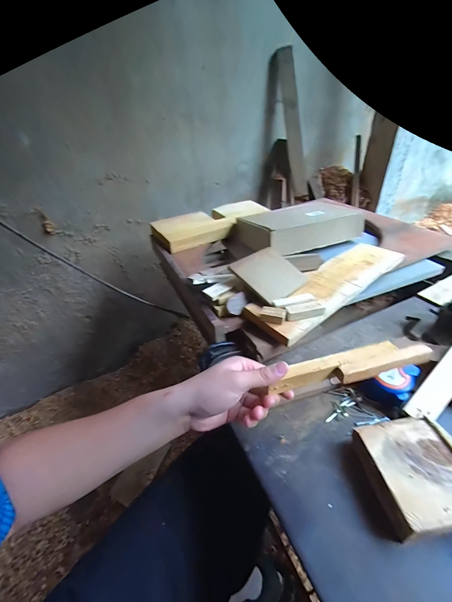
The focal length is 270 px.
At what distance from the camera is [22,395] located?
113.4 cm

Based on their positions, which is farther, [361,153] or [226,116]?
[361,153]

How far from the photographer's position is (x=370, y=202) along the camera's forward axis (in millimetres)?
1167

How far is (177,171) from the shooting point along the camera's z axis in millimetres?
951

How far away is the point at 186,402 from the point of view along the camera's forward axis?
0.296m

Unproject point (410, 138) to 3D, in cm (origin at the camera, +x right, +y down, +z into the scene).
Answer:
(70.6, -62.2, 104.7)

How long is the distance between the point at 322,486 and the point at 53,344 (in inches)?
44.46

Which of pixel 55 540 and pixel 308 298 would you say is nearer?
pixel 308 298

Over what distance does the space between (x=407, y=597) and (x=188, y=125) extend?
1.093m

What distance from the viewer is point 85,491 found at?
1.018 ft

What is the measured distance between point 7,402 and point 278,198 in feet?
4.579

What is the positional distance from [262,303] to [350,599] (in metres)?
0.373

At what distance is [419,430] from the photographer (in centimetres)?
31.2

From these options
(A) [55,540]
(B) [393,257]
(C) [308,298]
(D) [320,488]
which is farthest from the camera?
(A) [55,540]

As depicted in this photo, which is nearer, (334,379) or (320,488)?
(320,488)

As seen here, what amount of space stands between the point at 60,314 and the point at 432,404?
1.148 meters

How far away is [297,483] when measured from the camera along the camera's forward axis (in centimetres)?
31.4

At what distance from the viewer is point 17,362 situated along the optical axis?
106.6cm

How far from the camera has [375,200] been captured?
1.155 metres

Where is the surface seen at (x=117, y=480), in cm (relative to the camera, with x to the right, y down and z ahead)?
(-35.9, 59.3, 90.1)

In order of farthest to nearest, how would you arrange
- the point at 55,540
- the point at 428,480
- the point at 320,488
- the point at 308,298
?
the point at 55,540
the point at 308,298
the point at 320,488
the point at 428,480

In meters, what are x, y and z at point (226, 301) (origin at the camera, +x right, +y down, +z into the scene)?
(0.001, 0.000, 0.508)

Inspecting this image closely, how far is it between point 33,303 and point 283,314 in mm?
951
